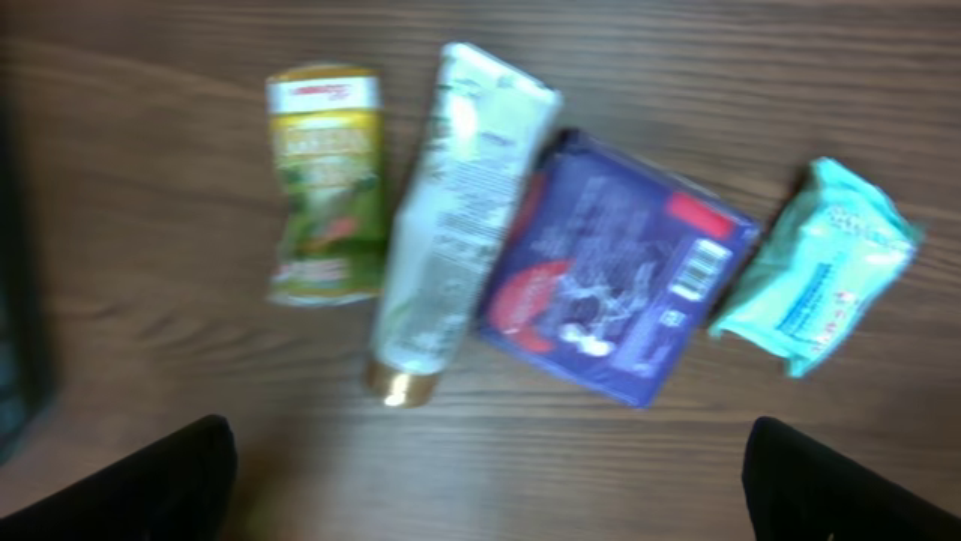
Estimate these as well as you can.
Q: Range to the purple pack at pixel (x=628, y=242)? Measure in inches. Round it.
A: 10 in
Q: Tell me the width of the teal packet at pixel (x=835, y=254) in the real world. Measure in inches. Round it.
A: 3 in
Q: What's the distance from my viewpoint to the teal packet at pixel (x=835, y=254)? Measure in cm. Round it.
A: 29 cm
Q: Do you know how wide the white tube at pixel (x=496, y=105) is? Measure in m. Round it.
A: 0.06 m
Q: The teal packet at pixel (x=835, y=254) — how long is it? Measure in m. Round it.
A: 0.12 m
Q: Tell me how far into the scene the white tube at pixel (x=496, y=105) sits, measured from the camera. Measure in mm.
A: 270 mm
